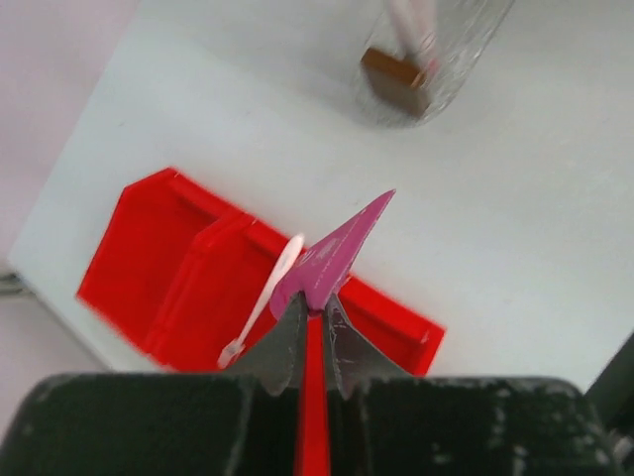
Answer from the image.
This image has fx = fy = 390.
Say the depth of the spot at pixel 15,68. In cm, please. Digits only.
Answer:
46.7
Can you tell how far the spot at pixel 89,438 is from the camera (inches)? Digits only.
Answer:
1.2
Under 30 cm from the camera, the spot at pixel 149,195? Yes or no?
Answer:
No.
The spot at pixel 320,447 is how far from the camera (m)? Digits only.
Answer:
0.063
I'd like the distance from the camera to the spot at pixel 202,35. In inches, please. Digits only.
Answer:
19.7
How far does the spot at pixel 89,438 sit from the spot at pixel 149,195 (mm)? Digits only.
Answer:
455
